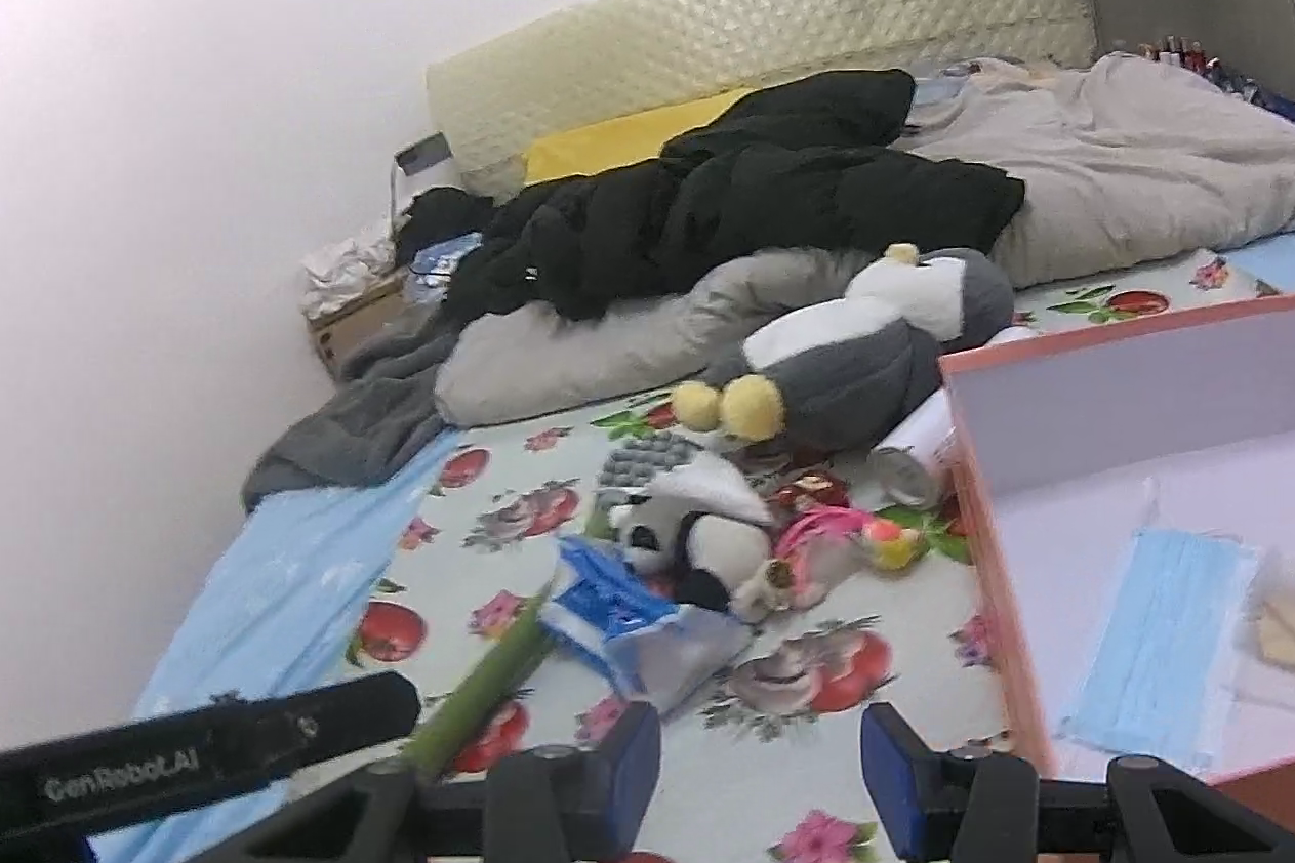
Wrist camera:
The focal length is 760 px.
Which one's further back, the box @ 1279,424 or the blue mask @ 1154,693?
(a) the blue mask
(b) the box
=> (b) the box
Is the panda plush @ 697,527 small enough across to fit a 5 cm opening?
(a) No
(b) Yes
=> (a) No
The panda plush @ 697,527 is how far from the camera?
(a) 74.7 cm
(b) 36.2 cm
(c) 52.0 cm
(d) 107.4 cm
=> (c) 52.0 cm
